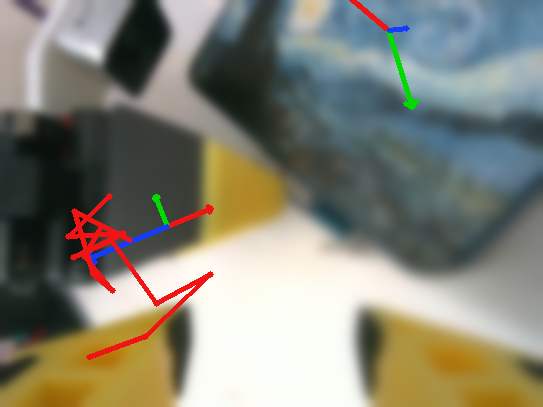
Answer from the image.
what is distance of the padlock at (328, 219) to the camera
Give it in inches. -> About 6.6 in.
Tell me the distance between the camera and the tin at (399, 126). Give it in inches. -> About 4.5 in.
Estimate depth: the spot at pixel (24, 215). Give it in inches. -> About 4.2 in.
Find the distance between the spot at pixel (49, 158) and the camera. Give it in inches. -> About 4.7 in.
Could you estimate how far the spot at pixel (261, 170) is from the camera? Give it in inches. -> About 5.1 in.
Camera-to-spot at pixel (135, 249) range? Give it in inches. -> About 4.3 in.
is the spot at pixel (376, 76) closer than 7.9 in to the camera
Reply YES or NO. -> YES.
